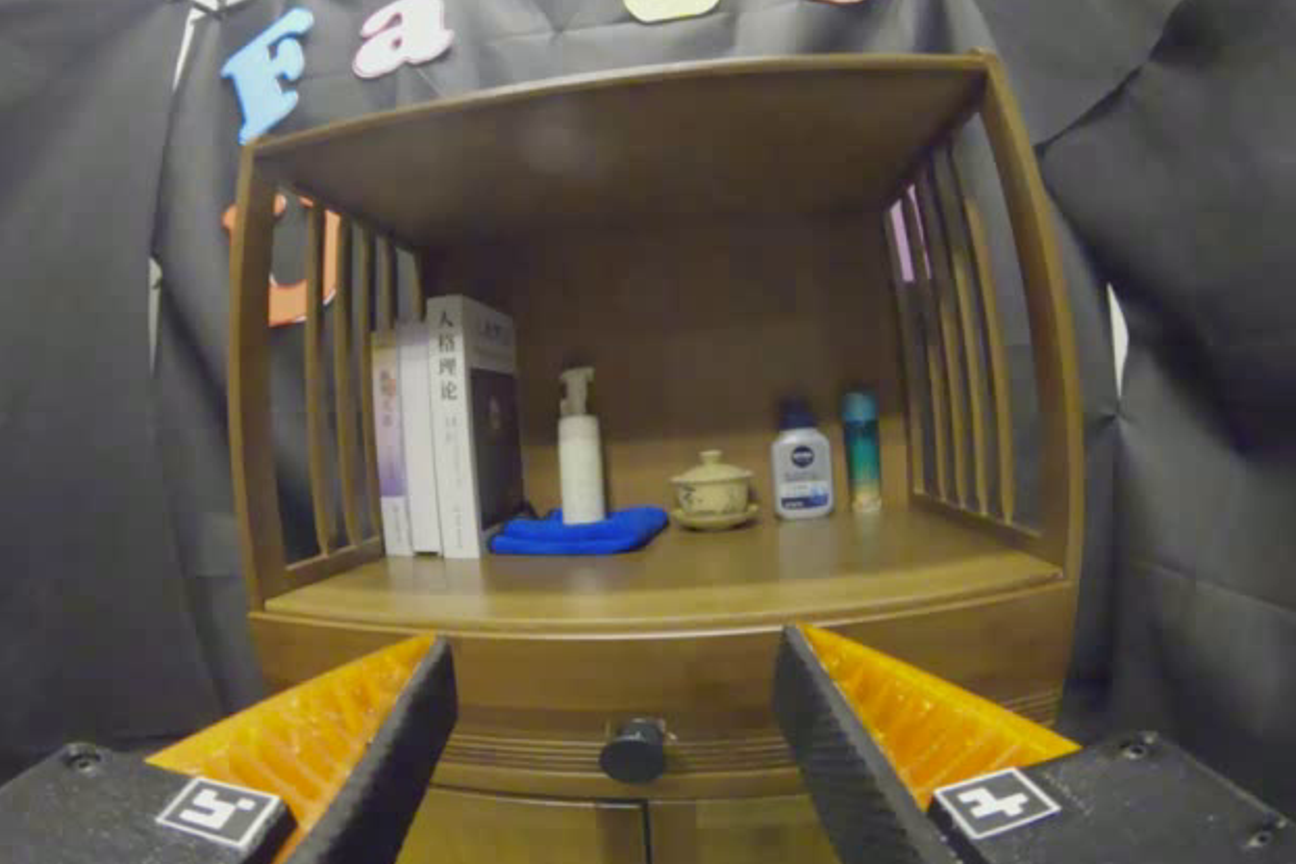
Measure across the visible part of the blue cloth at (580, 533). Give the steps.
Actual size ≈ 15.6 cm
Edge pixels: (492, 540), (662, 527)
Size in the image = √((662 − 492)² + (540 − 527)²) = 170 px
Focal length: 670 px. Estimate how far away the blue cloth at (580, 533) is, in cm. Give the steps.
Depth = focal length × actual size / size in the image = 670 × 15.6 / 170 = 61.5 cm
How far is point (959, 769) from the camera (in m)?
0.074
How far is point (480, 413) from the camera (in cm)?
61.8
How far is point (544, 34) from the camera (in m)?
1.164
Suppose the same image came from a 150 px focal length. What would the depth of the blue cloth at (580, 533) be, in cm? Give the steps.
Depth = focal length × actual size / size in the image = 150 × 15.6 / 170 = 13.8 cm
